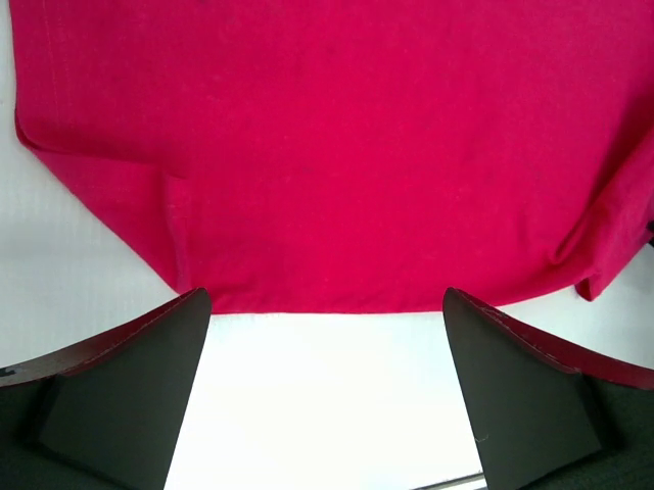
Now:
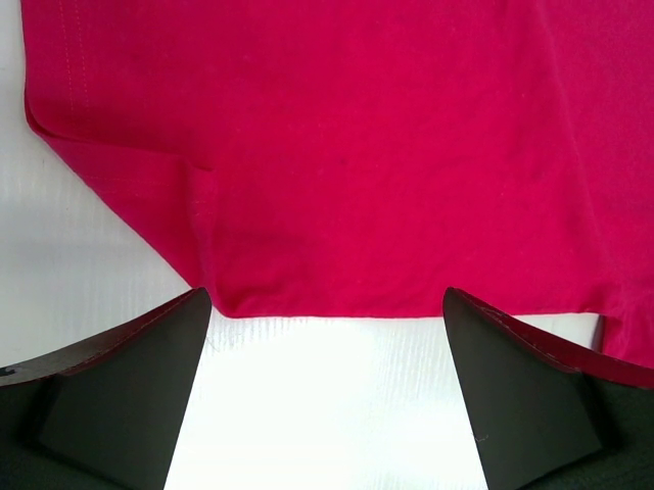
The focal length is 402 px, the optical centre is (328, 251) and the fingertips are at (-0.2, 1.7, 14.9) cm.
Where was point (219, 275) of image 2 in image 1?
[195, 275]
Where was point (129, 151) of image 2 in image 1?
[110, 162]
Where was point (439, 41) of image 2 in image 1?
[395, 60]
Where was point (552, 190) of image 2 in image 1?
[502, 192]
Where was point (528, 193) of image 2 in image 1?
[481, 196]
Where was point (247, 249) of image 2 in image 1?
[220, 251]
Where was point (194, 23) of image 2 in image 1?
[170, 48]
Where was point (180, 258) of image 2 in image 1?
[158, 260]
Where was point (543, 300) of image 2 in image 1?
[499, 295]
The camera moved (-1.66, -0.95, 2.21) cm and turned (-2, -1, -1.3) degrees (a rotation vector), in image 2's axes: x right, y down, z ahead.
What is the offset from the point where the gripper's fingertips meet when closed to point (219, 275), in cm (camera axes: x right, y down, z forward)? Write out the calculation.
Match in image 1: (195, 275)
Lens distortion: small
With the camera's turn undone = (195, 275) rotated by (2, 1, 1.3) degrees = (203, 258)
Shift in y = 258 - 275 = -17 px
Pixels from centre = 258 - 251 = 7 px
Depth = (focal length * move down - pixels from centre * move ahead) / shift = (402 * (-0.95) - 7 * 2.21) / (-17) = (-381.9 - 15.47) / (-17) = -397.37 / (-17) = 23.4 cm
Right of the camera = (x - centre x) * depth / focal length = (219 - 328) * 23.4 / 402 = -6.3 cm
Down from the camera = (y - centre y) * depth / focal length = (275 - 251) * 23.4 / 402 = 1.4 cm
Offset = (right, down, depth) - fingertips = (-6.3, 1.4, 23.4) - (-0.2, 1.7, 14.9) = (-6.1, -0.3, 8.5) cm
Would the fingertips close on that exact spot? no
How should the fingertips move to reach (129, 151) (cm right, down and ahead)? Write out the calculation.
Match in image 1: (110, 162)
Lens distortion: small
With the camera's turn undone = (110, 162) rotated by (2, 1, 1.3) degrees = (119, 143)
Shift in x = 119 - 129 = -10 px
Pixels from centre = 119 - 328 = -209 px
Depth = (focal length * move right - pixels from centre * move ahead) / shift = (402 * (-1.66) - (-209) * 2.21) / (-10) = (-667.32 - (-461.89)) / (-10) = -205.43 / (-10) = 20.5 cm
Right of the camera ~ -10.3 cm
Down from the camera ~ -5.1 cm
Offset = (right, down, depth) - fingertips = (-10.3, -5.1, 20.5) - (-0.2, 1.7, 14.9) = (-10.1, -6.8, 5.6) cm
Would the fingertips close on that exact spot? no
